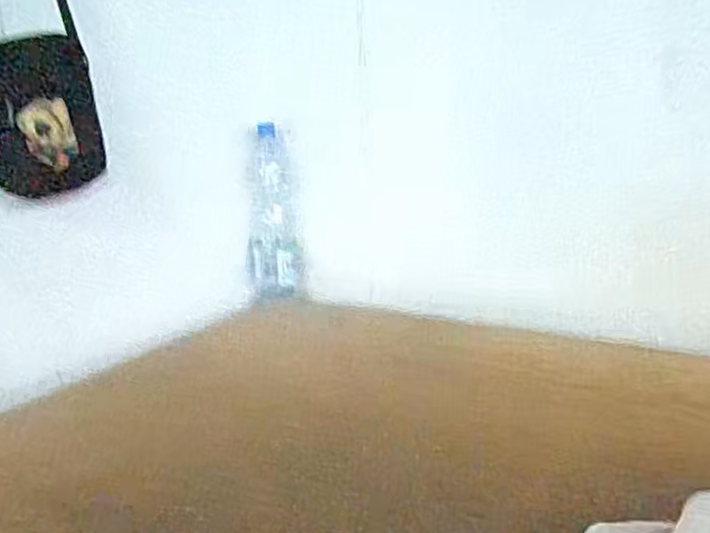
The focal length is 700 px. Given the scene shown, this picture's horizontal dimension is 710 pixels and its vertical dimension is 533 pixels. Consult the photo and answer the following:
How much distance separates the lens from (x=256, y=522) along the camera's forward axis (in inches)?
41.71

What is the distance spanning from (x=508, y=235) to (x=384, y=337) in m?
0.30

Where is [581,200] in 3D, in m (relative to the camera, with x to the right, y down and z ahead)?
(0.373, -0.108, 1.209)

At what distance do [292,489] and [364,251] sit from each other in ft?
1.55

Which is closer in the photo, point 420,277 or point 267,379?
point 267,379

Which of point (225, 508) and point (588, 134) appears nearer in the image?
point (225, 508)

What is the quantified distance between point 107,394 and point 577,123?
0.86m

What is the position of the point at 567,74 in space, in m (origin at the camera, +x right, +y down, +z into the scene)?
(0.339, -0.308, 1.174)

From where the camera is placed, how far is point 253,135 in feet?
4.10

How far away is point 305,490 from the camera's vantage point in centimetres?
107.4

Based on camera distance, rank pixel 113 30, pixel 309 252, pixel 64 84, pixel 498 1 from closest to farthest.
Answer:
1. pixel 64 84
2. pixel 113 30
3. pixel 498 1
4. pixel 309 252

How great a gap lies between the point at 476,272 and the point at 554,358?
276mm

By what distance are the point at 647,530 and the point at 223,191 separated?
93.0 centimetres

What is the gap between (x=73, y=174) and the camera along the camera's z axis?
998 millimetres

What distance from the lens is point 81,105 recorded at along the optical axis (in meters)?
0.98

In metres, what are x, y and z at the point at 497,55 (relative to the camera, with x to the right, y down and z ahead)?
(0.234, -0.350, 1.206)

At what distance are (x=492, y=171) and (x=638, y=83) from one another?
0.27 meters

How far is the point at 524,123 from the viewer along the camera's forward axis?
48.42 inches

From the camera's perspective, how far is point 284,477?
1080mm

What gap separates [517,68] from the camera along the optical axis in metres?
1.20

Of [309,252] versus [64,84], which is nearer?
[64,84]

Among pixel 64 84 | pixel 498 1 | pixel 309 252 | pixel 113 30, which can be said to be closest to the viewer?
pixel 64 84

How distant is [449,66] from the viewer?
1233 millimetres
